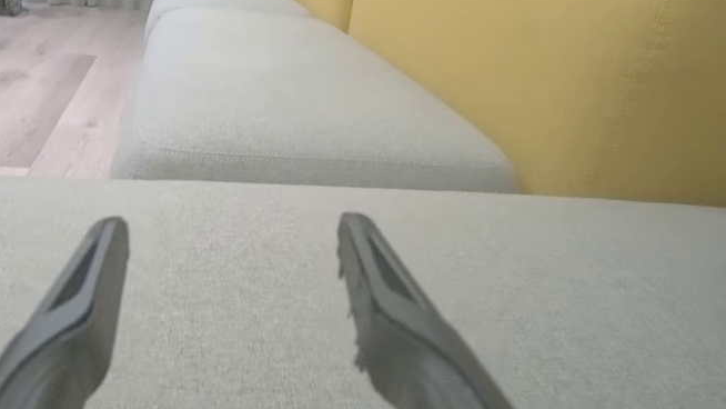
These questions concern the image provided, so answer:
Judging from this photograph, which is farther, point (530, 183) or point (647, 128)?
point (530, 183)

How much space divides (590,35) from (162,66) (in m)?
0.663

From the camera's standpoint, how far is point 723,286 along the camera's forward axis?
493 millimetres

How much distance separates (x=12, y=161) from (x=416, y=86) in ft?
3.227

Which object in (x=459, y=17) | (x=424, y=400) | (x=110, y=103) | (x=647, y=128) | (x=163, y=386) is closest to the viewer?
(x=424, y=400)

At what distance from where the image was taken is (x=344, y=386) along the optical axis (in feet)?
0.975

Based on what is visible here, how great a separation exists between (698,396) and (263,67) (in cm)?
77.1

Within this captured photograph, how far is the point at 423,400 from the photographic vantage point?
3.05 inches

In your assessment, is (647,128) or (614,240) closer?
(614,240)

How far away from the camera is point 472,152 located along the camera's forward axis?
82.1cm

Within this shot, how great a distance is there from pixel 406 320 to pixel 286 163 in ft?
2.056

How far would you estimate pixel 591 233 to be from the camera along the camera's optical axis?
535 mm

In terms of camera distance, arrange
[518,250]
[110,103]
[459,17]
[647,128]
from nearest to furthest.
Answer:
[518,250]
[647,128]
[459,17]
[110,103]

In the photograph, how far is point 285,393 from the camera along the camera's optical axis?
0.283m

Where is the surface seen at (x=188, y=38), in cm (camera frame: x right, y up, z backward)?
(-36.7, 35.7, -110.4)

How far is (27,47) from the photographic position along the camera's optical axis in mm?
2139

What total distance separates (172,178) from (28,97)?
1.323m

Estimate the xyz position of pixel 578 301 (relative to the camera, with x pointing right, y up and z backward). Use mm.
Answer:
(145, -67, -421)

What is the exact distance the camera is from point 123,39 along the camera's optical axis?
100.20 inches

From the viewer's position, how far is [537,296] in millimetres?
414

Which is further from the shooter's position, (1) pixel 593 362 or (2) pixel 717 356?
(2) pixel 717 356

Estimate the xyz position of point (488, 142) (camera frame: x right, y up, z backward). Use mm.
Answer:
(185, 94, -887)

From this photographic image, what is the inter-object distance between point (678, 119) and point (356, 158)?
0.396 metres
